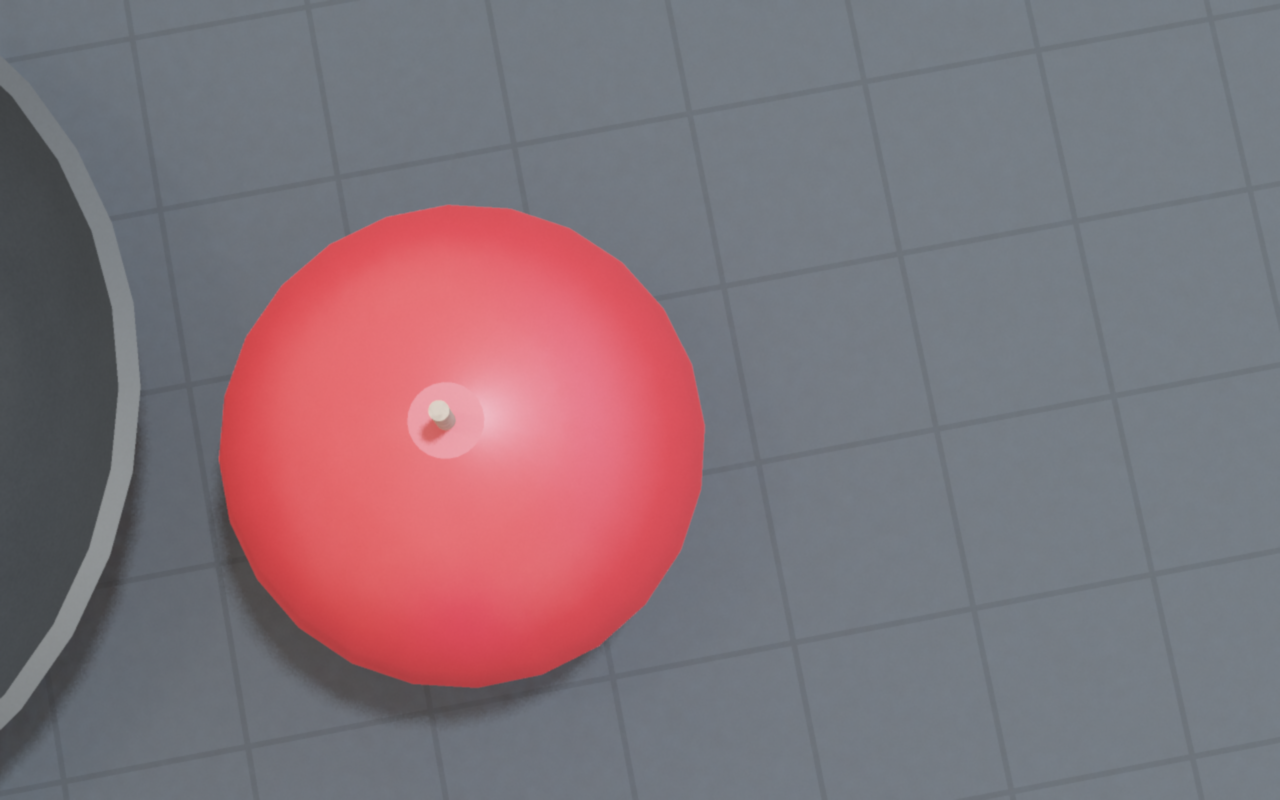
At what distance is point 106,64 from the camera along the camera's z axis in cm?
32.8

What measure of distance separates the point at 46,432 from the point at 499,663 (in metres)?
0.083

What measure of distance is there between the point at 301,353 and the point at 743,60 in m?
0.099

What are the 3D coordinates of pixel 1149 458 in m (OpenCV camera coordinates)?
(0.079, 0.009, 0.321)

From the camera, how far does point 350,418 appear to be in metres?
0.261

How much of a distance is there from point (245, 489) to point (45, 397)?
53 millimetres

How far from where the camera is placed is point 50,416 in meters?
0.307

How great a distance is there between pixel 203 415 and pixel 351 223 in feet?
0.123

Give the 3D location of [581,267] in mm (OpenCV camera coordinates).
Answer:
(-8, -17, 274)

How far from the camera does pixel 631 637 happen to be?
31.7cm

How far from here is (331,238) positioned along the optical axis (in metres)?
0.325

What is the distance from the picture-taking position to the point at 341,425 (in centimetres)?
26.1

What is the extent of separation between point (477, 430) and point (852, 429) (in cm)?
8.2

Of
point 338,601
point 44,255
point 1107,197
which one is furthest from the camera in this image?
point 1107,197

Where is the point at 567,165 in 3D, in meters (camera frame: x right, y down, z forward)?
(-0.011, -0.037, 0.326)

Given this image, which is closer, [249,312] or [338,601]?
[338,601]

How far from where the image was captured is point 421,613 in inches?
10.41

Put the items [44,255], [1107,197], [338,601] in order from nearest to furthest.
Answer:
[338,601], [44,255], [1107,197]

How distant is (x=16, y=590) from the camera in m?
0.300

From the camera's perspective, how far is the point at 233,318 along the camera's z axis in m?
0.323

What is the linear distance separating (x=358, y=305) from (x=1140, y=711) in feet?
0.448

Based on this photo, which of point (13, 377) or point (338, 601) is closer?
point (338, 601)
